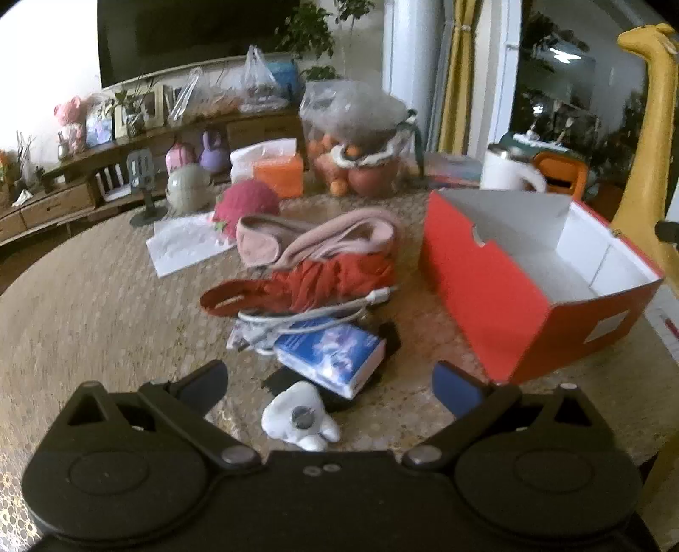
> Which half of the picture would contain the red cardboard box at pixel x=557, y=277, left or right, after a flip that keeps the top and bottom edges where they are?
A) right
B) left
B
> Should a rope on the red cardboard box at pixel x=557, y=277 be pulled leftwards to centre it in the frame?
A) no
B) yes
B
